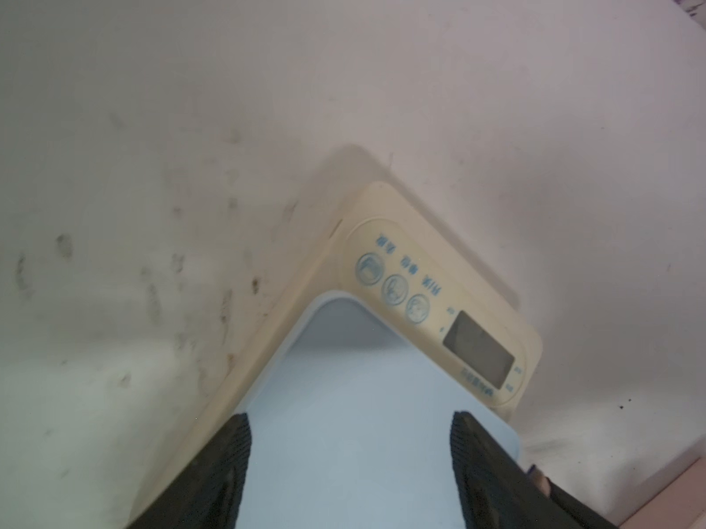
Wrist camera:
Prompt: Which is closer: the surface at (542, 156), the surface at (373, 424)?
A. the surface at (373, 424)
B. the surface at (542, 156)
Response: A. the surface at (373, 424)

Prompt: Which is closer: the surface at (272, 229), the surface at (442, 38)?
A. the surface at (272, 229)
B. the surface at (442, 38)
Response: A. the surface at (272, 229)

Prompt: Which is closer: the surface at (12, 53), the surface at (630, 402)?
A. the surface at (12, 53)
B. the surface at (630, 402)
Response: A. the surface at (12, 53)

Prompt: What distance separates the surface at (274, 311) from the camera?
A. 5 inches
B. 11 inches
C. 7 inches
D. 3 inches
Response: A. 5 inches

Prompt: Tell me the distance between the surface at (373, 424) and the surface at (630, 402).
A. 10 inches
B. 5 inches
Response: A. 10 inches

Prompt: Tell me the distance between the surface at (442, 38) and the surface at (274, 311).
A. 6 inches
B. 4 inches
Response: A. 6 inches

